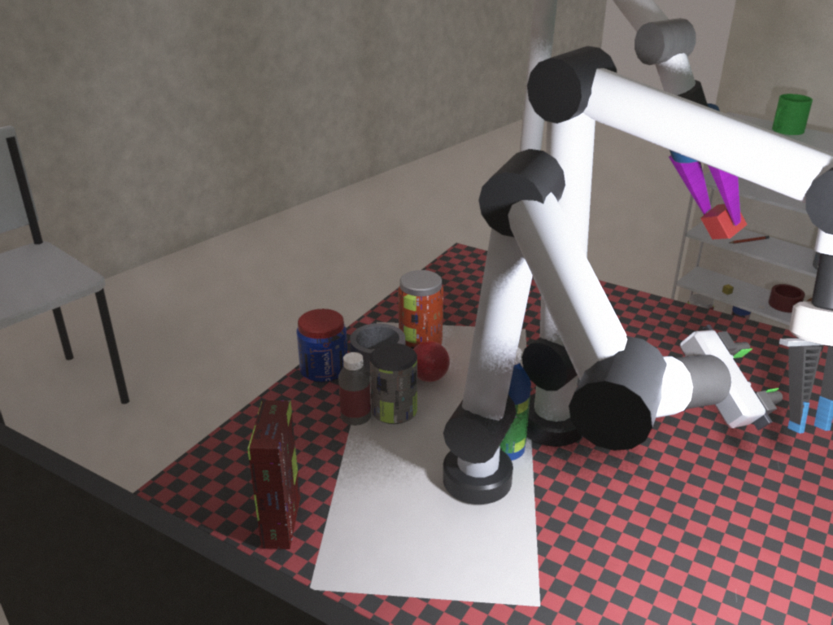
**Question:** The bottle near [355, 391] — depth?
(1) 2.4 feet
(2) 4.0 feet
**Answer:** 2

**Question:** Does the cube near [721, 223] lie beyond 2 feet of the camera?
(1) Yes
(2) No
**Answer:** 1

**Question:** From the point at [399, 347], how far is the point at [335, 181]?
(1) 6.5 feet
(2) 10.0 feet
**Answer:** 2

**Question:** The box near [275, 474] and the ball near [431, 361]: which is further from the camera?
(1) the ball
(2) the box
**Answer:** 1

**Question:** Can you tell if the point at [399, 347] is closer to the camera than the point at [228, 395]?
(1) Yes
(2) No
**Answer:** 1

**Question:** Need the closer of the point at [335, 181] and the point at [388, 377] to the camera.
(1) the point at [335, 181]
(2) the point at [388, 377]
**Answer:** 2

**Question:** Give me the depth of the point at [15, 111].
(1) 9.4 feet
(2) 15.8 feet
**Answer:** 1

